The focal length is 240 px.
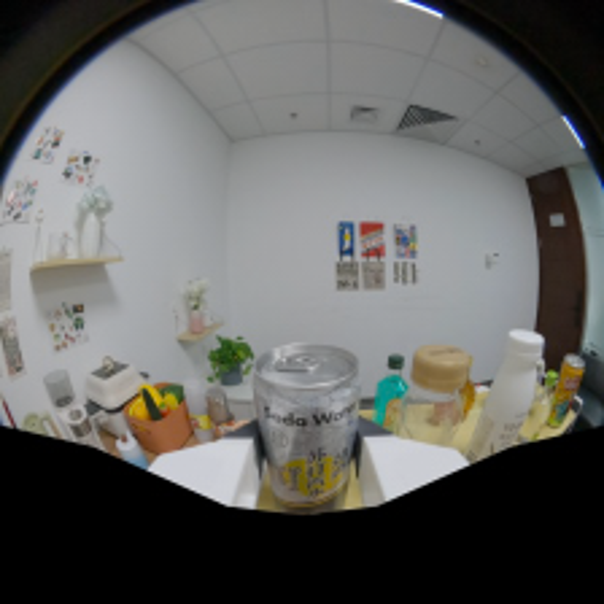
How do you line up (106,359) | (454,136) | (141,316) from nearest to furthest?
(106,359)
(141,316)
(454,136)

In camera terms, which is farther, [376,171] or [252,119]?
[376,171]

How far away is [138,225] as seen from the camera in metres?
0.859

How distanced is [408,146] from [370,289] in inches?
56.53

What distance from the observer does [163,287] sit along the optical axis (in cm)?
109.4

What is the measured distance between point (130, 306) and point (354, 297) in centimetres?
160.0

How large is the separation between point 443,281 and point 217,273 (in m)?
1.922

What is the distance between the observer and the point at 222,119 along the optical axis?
139.6 cm

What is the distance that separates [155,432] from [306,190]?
1927 millimetres

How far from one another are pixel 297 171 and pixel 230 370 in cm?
165.9

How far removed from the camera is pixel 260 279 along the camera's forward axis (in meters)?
1.963

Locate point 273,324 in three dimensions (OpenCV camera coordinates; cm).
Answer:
(-24.4, 18.2, 200.5)

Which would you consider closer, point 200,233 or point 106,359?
point 106,359

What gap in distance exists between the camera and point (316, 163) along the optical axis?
177.8 cm

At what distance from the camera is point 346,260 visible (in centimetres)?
187.3

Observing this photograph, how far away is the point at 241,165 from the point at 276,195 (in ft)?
1.568

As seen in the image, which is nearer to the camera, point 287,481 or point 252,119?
point 287,481

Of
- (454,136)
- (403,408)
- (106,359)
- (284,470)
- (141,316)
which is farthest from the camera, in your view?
(454,136)

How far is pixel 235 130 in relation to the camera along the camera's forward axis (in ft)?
5.278

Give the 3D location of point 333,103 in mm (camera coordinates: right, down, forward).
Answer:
(236, -1530, 1286)

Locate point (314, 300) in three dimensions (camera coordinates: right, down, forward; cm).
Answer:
(9.9, -2.5, 194.4)

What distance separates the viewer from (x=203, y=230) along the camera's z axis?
4.984ft

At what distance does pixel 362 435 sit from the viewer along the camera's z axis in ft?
0.318
